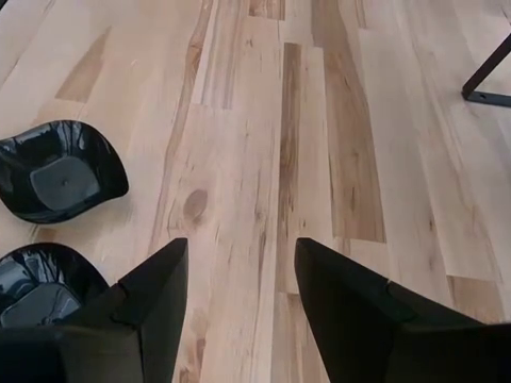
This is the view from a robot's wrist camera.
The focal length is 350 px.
how much do we shift the wrist sideways to center the fingers on the glossy black leaf-shaped mini plate located at column 54, row 165
Tell me briefly. Around 5.5 inches left.
How much does the wrist need to advance for the fingertips to be even with the glossy black leaf-shaped mini plate located at column 54, row 165? Tell me briefly. About 6.8 inches, forward only.
